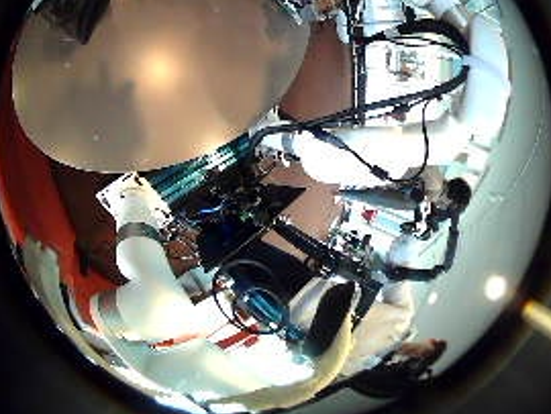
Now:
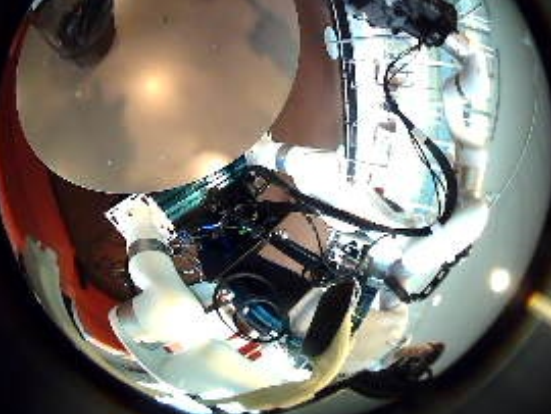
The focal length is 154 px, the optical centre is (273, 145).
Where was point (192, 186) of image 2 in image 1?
[191, 166]
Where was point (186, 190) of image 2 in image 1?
[184, 170]
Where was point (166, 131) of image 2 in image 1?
[159, 102]
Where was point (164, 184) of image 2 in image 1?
[161, 164]
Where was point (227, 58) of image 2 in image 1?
[230, 24]
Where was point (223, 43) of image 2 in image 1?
[226, 9]
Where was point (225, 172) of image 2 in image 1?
[227, 151]
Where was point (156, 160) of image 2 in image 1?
[147, 134]
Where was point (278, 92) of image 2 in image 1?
[286, 66]
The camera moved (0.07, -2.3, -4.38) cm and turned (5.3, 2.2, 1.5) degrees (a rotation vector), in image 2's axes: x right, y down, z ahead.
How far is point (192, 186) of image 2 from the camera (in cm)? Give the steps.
In image 1: (191, 166)
Lens distortion: too large to triangulate
Depth ≈ 41.2 cm
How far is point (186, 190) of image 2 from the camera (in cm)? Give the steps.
In image 1: (184, 170)
Lens distortion: too large to triangulate
Depth ≈ 40.0 cm
